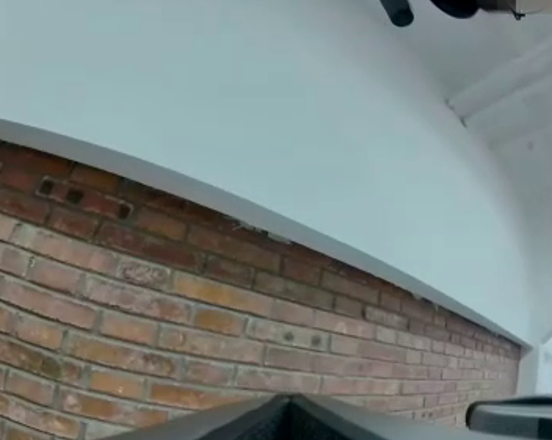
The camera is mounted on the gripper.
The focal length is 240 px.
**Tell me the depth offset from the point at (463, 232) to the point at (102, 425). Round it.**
-57 cm.

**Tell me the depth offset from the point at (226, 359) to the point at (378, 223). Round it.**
15 cm.

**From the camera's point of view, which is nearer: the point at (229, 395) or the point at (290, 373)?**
The point at (229, 395).

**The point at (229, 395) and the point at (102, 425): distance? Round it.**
28 cm.

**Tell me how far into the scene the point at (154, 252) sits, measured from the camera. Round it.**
48 cm.

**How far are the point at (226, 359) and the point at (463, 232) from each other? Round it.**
104 cm.

